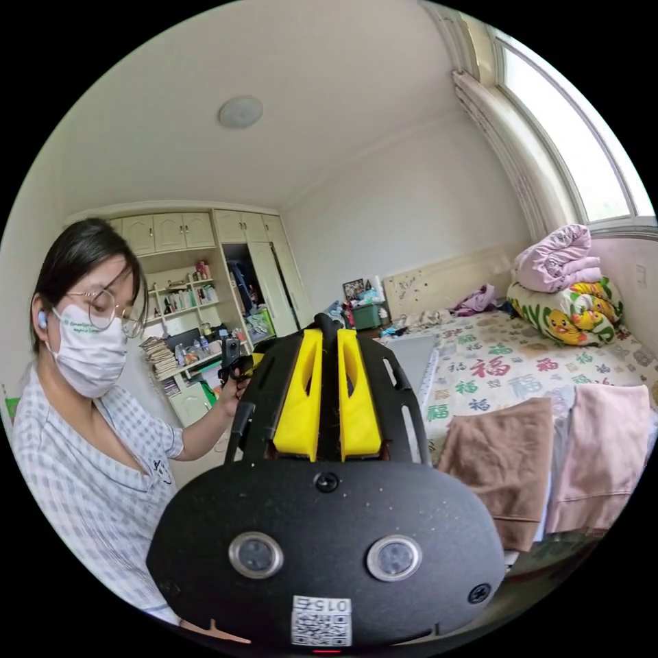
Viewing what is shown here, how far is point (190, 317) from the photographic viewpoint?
2.571 m

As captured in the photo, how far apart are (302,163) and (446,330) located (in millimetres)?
3124

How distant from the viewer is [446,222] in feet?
6.725

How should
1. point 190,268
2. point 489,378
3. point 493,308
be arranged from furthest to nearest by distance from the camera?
point 190,268, point 493,308, point 489,378

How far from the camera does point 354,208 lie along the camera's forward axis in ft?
8.848

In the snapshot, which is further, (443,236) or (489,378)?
(443,236)

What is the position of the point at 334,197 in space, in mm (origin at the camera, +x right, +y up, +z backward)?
(156, 2376, -2788)

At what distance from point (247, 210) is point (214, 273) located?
1301mm

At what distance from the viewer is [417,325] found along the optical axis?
85.83 inches

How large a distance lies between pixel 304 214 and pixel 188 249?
84.94 inches

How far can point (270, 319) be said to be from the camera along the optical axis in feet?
10.468

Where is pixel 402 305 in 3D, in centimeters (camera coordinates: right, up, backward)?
(116.9, 44.5, -272.7)

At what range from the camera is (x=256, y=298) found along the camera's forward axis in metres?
3.162

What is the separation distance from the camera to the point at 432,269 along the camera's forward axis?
236.0 cm

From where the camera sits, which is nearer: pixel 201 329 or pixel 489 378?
pixel 489 378

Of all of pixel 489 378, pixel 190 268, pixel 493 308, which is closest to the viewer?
pixel 489 378

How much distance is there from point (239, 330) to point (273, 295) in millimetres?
859

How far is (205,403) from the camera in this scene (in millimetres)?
2181

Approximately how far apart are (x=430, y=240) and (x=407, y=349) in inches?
67.72

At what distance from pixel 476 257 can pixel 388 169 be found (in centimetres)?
185.0

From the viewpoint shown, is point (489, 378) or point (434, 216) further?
point (434, 216)

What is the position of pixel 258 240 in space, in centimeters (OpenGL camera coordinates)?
(-121.0, 167.1, -303.0)

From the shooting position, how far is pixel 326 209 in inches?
115.84
